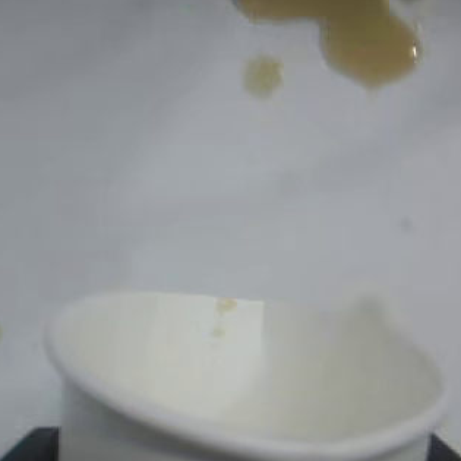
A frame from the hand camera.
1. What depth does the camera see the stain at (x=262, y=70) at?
The camera sees the stain at (x=262, y=70) at a depth of 223 mm.
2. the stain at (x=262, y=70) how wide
The span of the stain at (x=262, y=70) from edge to edge is 11 mm.
